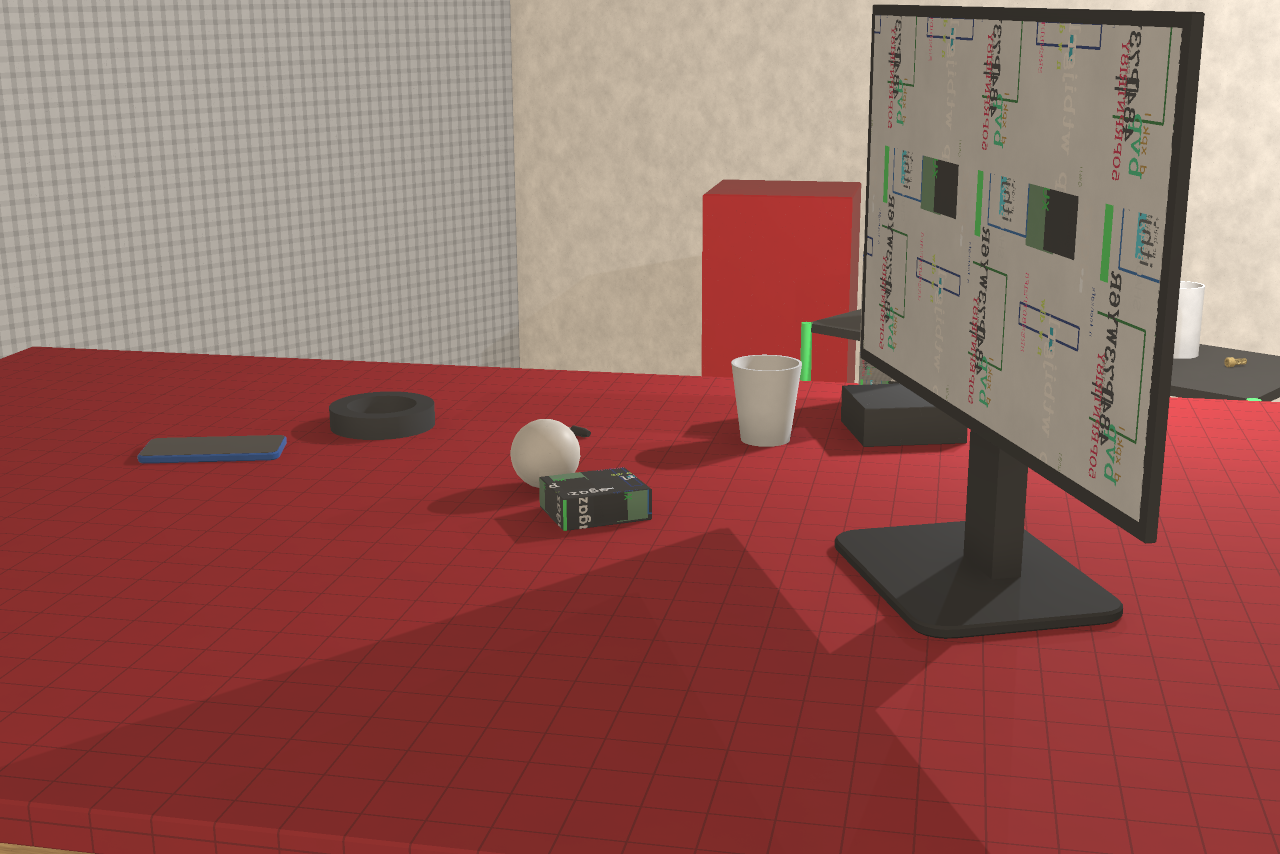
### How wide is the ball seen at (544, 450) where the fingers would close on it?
0.2 ft

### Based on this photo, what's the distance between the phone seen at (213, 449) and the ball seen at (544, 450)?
1.2 ft

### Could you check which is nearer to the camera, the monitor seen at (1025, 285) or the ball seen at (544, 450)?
the monitor

